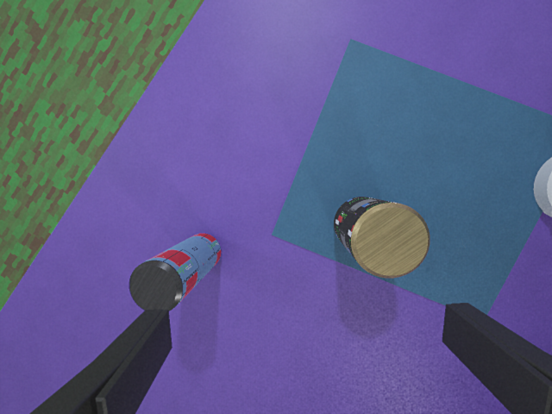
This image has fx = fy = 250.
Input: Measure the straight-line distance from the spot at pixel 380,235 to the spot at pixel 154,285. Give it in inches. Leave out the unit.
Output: 9
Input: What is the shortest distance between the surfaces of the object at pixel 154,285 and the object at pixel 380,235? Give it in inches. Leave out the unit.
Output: 6
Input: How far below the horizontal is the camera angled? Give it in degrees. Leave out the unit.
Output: 83
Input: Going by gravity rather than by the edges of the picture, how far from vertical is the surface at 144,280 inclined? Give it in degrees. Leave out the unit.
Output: 90
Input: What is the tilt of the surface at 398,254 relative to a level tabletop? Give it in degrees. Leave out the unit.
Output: 0
